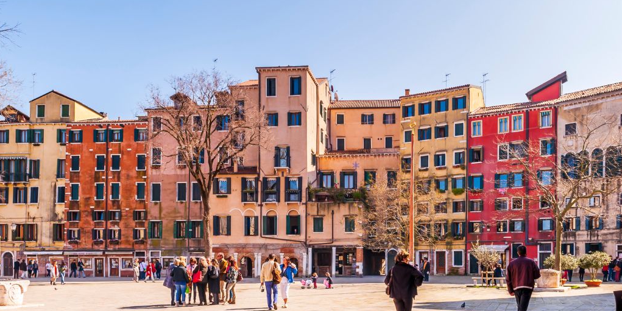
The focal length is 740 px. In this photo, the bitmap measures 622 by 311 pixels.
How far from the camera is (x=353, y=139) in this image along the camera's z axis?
69573 millimetres

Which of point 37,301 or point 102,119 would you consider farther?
point 102,119

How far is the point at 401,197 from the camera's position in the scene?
56496 millimetres

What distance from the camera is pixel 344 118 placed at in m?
70.0

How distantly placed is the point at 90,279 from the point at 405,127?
2885 cm

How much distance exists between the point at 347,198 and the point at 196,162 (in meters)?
18.4

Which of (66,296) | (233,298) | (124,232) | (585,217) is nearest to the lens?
(233,298)

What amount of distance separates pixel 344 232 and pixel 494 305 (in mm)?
37230

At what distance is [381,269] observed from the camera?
62.3 m

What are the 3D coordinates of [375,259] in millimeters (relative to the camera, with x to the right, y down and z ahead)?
(5580, 9000, 63746)

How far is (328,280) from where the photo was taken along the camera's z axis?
38.6 meters

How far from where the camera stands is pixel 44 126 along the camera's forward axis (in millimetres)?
66696

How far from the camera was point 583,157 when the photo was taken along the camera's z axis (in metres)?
35.7

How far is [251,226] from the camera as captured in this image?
6135 centimetres

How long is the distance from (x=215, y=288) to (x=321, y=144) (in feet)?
141

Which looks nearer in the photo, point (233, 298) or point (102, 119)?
point (233, 298)

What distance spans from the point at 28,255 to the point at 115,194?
9.41 m

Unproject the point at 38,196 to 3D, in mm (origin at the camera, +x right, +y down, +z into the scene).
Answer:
(-24288, 3634, 66238)

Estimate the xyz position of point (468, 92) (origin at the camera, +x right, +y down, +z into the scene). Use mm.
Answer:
(13052, -5241, 60959)

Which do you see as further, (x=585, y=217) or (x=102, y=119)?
(x=102, y=119)

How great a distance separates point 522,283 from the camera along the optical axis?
1442 centimetres

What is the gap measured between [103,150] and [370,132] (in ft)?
78.9

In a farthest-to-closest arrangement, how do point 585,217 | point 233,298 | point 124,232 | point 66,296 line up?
point 124,232 > point 585,217 > point 66,296 > point 233,298
